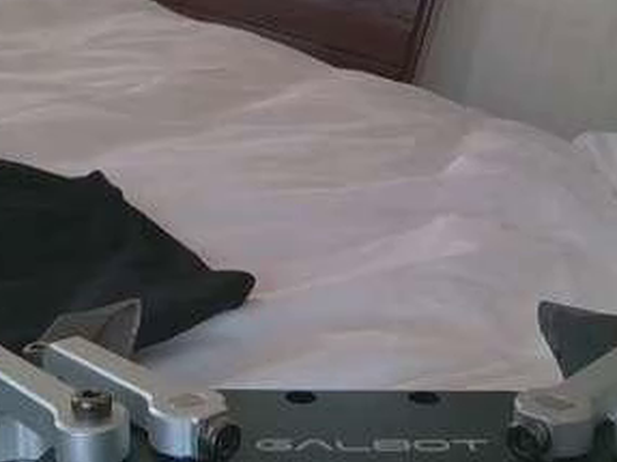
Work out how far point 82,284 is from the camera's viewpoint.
About 52.3cm from the camera.
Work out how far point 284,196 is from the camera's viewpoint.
About 76.2cm from the camera.
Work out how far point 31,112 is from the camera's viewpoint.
About 77.8cm from the camera.
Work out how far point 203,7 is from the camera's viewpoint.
About 326.1cm from the camera.
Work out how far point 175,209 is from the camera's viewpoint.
About 66.9cm from the camera.
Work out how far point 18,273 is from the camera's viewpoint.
About 51.3cm from the camera.
